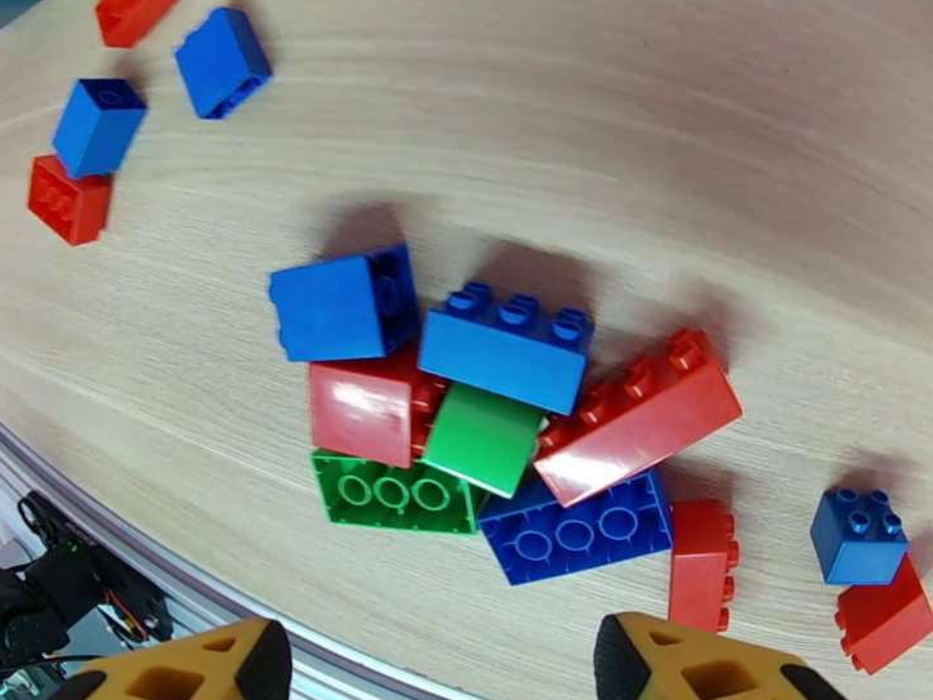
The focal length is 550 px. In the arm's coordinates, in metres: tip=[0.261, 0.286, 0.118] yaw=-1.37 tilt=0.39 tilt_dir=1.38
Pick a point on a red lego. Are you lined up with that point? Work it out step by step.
Red lego: at (673, 397)
Where the gripper would land: (537, 459)
Offset right in the picture ≈ 0.038 m
Offset up in the picture ≈ 0.025 m
Picture right, in the arm's axes = (cos(yaw), sin(yaw)) = (cos(-1.37), sin(-1.37)) = (0.199, -0.980)
Picture up, in the arm's axes = (-sin(yaw), cos(yaw)) = (0.980, 0.199)
Move = offset right * picture right + offset up * picture up = 0.038 * (0.199, -0.980) + 0.025 * (0.980, 0.199) = (0.032, -0.032) m
Target = tip + move = (0.261, 0.286) + (0.032, -0.032) = (0.293, 0.254) m
Length of the move = sqrt(0.032^2 + (-0.032)^2) = 0.045 m
Lined up (within 0.02 m)? 0.045 >= 0.02, so no
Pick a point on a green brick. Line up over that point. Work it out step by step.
Green brick: at (365, 493)
Where the gripper would land: (537, 459)
Offset right in the picture ≈ -0.069 m
Offset up in the picture ≈ -0.034 m
Picture right, in the arm's axes = (cos(yaw), sin(yaw)) = (cos(-1.37), sin(-1.37)) = (0.199, -0.980)
Picture up, in the arm's axes = (-sin(yaw), cos(yaw)) = (0.980, 0.199)
Move = offset right * picture right + offset up * picture up = -0.069 * (0.199, -0.980) + (-0.034) * (0.980, 0.199) = (-0.047, 0.061) m
Target = tip + move = (0.261, 0.286) + (-0.047, 0.061) = (0.214, 0.347) m
Length of the move = sqrt((-0.047)^2 + 0.061^2) = 0.077 m
Already lined up (within 0.02 m)? 0.077 >= 0.02, so no
